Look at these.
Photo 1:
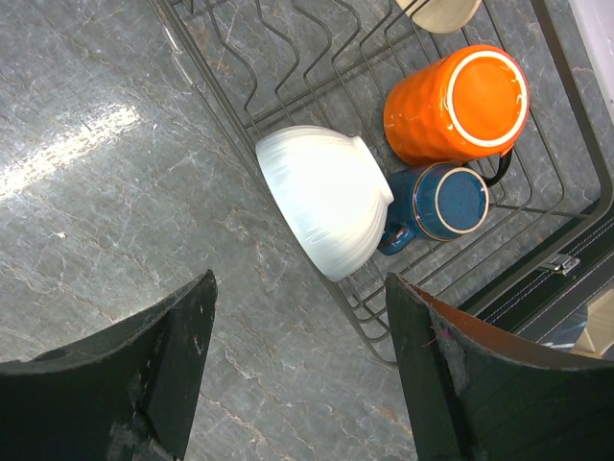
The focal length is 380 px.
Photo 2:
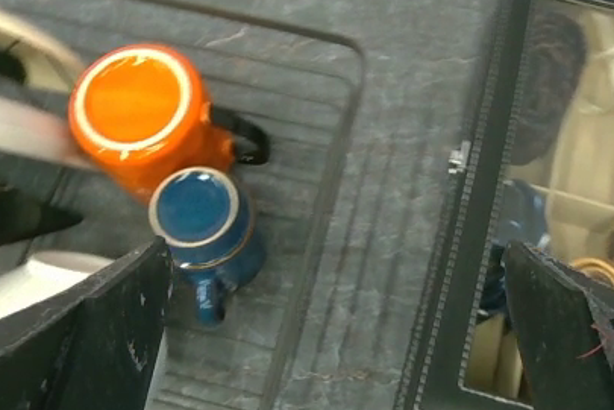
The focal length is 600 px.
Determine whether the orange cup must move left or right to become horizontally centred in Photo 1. left
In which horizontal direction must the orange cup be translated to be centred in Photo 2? right
